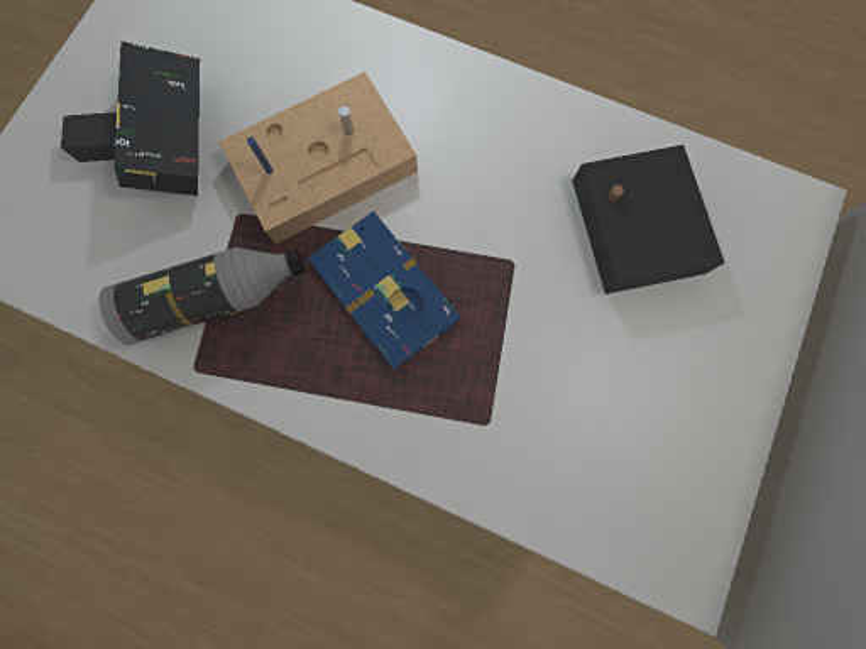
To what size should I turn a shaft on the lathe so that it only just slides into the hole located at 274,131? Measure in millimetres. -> 20
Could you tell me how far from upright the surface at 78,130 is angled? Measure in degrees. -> 90
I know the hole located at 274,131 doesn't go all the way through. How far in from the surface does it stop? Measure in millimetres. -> 8
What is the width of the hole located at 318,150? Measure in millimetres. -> 25
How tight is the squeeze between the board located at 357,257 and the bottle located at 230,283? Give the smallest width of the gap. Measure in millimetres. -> 11
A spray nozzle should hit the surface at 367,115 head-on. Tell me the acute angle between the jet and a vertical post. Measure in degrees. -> 0
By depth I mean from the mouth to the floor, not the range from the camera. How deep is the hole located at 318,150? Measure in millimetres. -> 9
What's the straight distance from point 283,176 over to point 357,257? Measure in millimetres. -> 127
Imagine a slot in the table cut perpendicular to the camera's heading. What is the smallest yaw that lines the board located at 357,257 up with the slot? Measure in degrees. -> 52
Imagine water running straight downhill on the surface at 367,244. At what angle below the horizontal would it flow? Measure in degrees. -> 0
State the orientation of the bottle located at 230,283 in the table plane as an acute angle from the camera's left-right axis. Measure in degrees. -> 18
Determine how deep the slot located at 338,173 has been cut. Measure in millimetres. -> 4
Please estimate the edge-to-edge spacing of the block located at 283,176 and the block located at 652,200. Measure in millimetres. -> 194
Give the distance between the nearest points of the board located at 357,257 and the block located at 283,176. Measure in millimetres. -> 25
